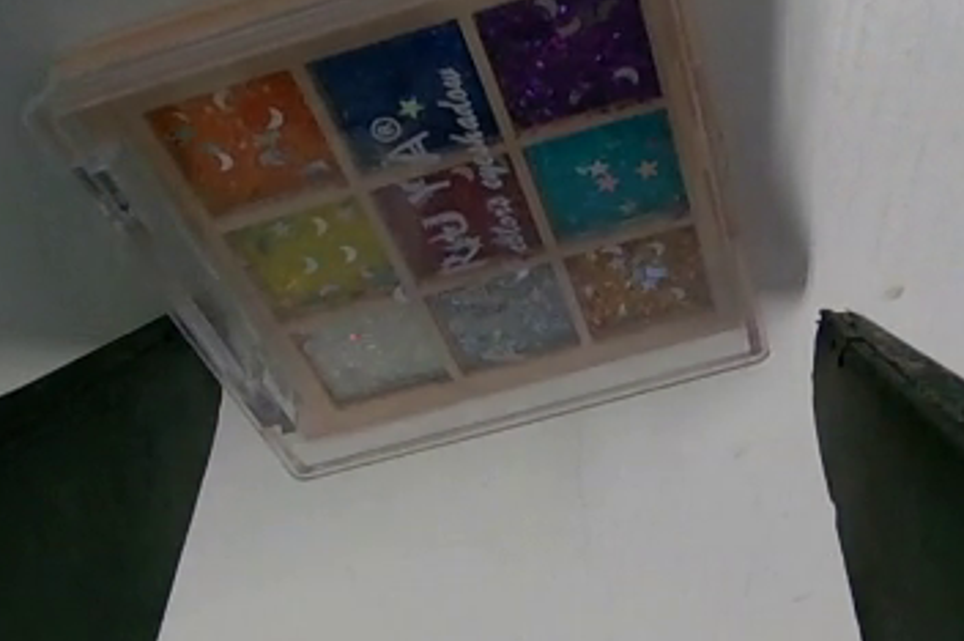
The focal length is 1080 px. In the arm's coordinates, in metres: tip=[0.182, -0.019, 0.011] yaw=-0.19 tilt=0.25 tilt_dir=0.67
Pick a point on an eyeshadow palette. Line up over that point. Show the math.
Eyeshadow palette: at (409, 176)
Where the gripper would land: (510, 334)
Gap right in the image ≈ -0.012 m
Gap up in the image ≈ 0.029 m
Image right, in the arm's axes = (cos(yaw), sin(yaw)) = (cos(-0.19), sin(-0.19)) = (0.982, -0.189)
Image up, in the arm's axes = (-sin(yaw), cos(yaw)) = (0.189, 0.982)
Move = gap right * image right + gap up * image up = -0.012 * (0.982, -0.189) + 0.029 * (0.189, 0.982) = (-0.006, 0.031) m
Goal = tip + move = (0.182, -0.019) + (-0.006, 0.031) = (0.176, 0.012) m
Length of the move = sqrt((-0.006)^2 + 0.031^2) = 0.032 m
Already lined up (within 0.02 m)? 0.032 >= 0.02, so no
